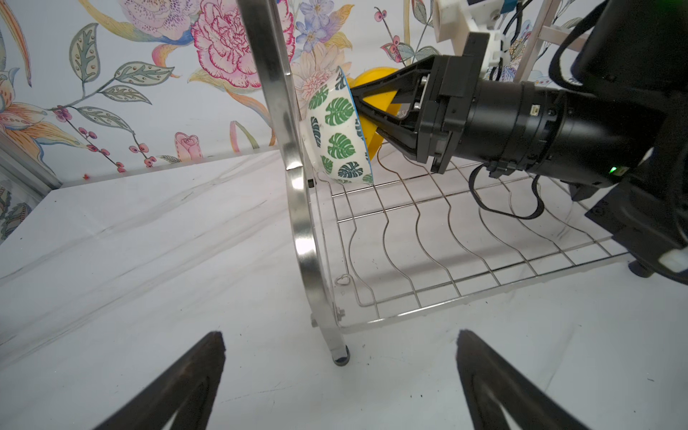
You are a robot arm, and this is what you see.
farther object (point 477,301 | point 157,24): point 157,24
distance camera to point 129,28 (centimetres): 34.6
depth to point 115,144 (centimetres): 44.7
